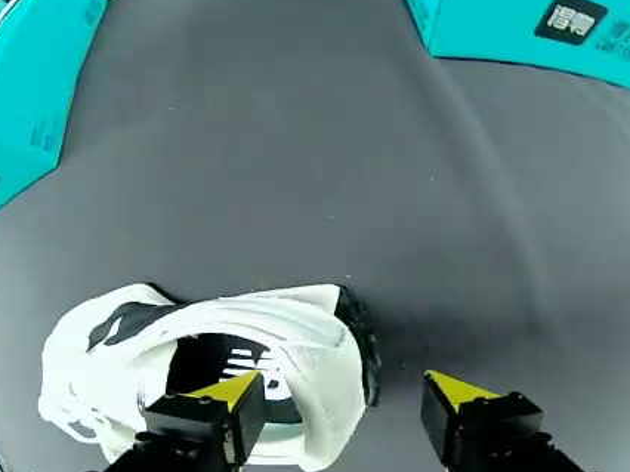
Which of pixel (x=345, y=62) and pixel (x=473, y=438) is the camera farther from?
Pixel (x=345, y=62) is further away.
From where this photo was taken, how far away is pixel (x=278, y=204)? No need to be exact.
Maybe 216mm.
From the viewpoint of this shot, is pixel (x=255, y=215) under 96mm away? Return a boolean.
False
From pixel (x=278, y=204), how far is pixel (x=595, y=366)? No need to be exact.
Approximately 290mm.
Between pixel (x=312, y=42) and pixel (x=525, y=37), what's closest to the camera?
Pixel (x=525, y=37), I think.
